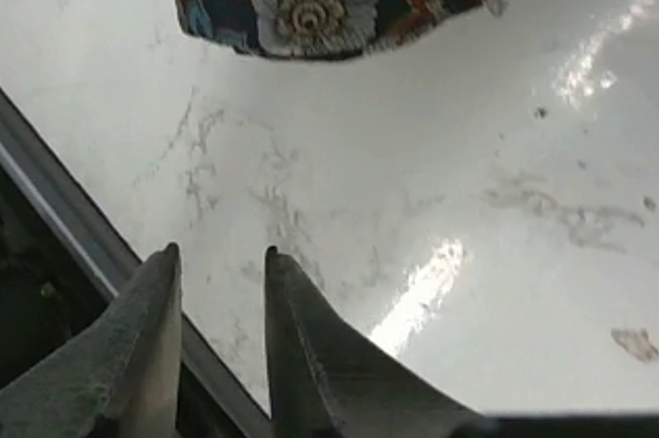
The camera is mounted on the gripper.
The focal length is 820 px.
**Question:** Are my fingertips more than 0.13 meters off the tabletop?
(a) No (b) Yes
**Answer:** a

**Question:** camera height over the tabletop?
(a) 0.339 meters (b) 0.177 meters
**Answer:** b

